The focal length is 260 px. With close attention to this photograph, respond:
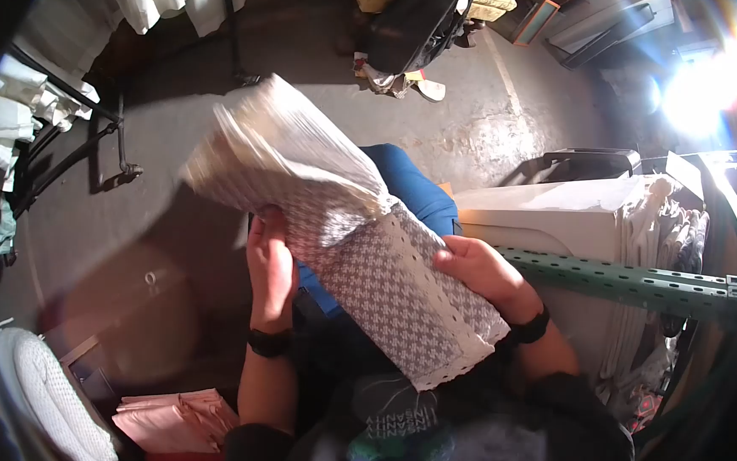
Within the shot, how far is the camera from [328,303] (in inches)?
15.92

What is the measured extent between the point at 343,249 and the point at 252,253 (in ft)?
0.42

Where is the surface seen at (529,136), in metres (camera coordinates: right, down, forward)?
(1.266, -0.719, 1.667)

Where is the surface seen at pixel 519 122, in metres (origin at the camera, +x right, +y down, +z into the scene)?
(1.159, -0.806, 1.624)

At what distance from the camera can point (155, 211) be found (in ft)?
3.20

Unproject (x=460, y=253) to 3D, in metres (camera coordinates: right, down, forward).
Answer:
(0.116, 0.030, 0.314)

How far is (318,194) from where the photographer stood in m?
0.28

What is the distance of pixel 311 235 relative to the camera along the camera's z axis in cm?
32.3

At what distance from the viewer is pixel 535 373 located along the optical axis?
0.29 m

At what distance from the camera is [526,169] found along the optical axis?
1636 millimetres

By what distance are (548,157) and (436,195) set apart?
1757 millimetres

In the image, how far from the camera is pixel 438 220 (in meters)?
0.46

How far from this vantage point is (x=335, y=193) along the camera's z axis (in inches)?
11.30

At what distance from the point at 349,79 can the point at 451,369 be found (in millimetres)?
1298

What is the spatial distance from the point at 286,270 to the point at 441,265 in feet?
0.63

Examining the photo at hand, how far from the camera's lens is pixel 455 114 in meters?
1.38
